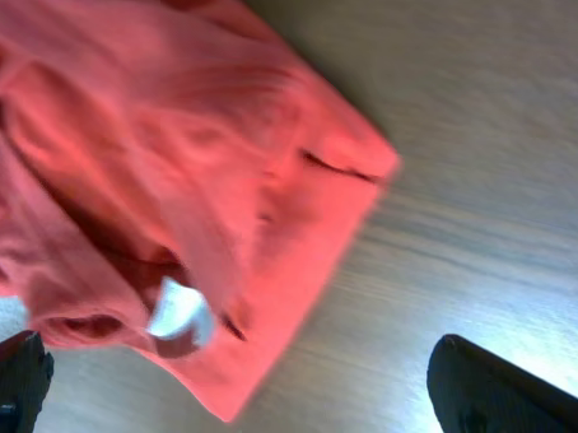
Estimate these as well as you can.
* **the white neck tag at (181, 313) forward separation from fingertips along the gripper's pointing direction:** 88 mm
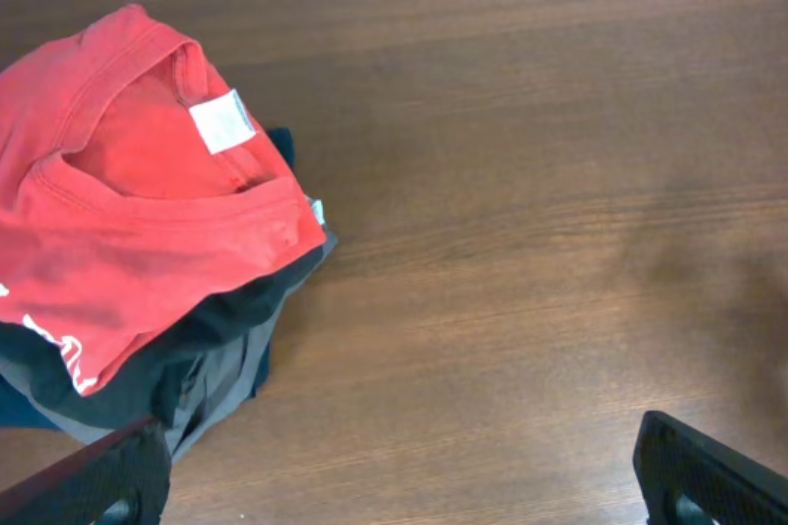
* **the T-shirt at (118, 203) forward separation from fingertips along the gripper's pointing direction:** 215 mm
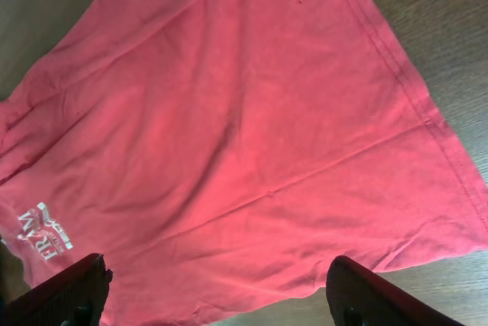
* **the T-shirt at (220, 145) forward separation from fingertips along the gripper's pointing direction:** 235 mm
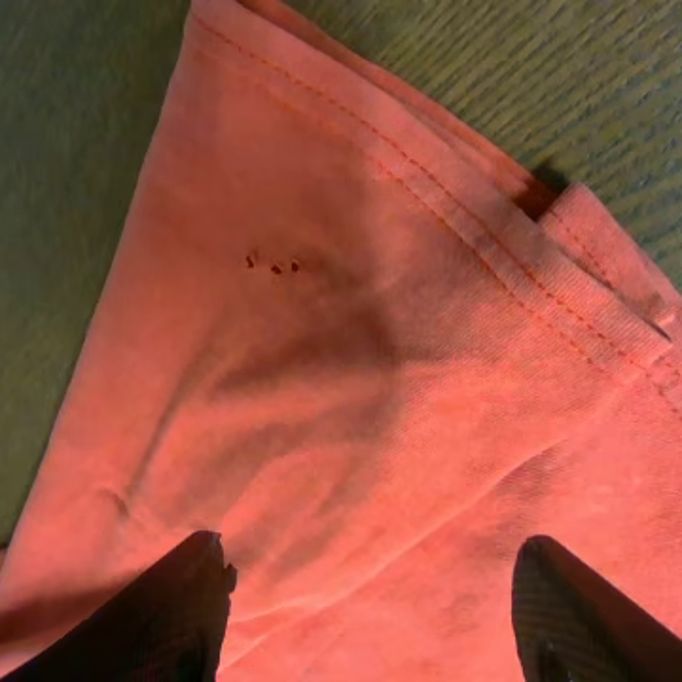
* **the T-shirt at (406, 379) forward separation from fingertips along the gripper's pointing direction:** 81 mm
